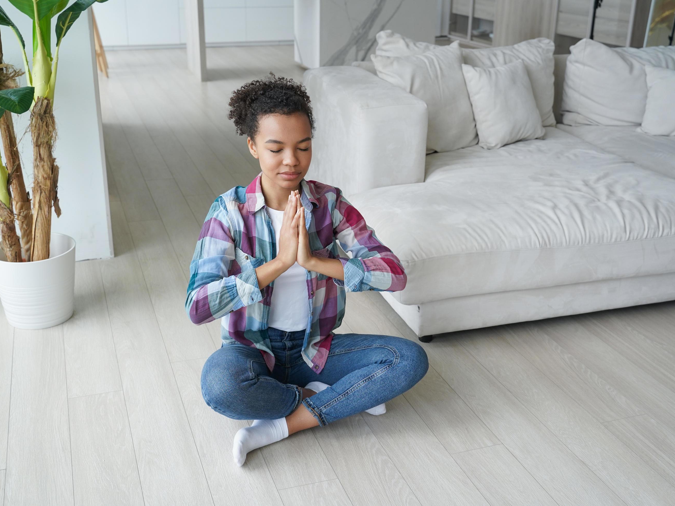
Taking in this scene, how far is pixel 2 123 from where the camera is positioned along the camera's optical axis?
2003 millimetres

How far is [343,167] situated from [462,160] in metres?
0.47

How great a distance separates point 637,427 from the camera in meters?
1.72

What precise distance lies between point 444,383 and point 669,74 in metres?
1.99

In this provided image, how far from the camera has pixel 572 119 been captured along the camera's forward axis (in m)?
3.13

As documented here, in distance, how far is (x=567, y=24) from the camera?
557 centimetres

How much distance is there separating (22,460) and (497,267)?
4.50ft

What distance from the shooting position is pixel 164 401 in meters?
1.77

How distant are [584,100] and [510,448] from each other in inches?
79.6

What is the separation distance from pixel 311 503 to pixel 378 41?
83.3 inches

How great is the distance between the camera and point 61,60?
2.32m

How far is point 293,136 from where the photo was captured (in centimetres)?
145

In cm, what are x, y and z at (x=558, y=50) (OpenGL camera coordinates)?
(193, 177, -578)

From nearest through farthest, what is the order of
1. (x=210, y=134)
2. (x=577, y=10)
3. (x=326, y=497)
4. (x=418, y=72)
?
(x=326, y=497), (x=418, y=72), (x=210, y=134), (x=577, y=10)

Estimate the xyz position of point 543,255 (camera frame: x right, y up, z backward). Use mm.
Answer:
(629, -8, -2025)

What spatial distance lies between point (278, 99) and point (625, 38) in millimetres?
4526

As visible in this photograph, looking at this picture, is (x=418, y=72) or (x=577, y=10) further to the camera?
(x=577, y=10)

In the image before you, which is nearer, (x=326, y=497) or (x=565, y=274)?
(x=326, y=497)

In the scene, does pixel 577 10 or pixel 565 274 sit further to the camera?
pixel 577 10

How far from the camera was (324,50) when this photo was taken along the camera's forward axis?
6.09 meters

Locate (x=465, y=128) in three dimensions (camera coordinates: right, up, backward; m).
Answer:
(0.53, 0.52, -2.75)

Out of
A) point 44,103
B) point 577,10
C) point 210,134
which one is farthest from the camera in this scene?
point 577,10

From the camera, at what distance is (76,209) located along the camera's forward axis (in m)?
2.50
